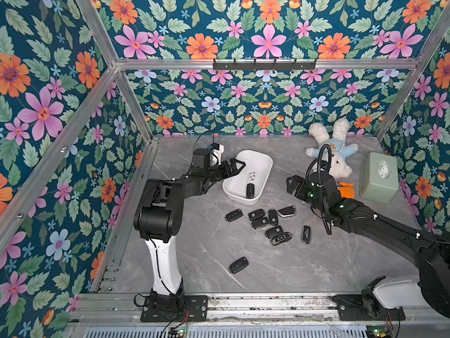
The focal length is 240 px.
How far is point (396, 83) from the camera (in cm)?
104.4
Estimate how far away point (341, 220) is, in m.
0.619
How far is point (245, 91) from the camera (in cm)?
106.4
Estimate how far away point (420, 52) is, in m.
0.921
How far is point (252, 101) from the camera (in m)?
1.109
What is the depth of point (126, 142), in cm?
108.7
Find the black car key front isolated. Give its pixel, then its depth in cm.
(240, 264), 82.7 cm
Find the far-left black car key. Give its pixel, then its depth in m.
(230, 216), 0.941 m
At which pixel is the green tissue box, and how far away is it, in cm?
(379, 178), 96.2 cm
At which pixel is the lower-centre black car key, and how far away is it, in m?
(272, 232), 0.905 m
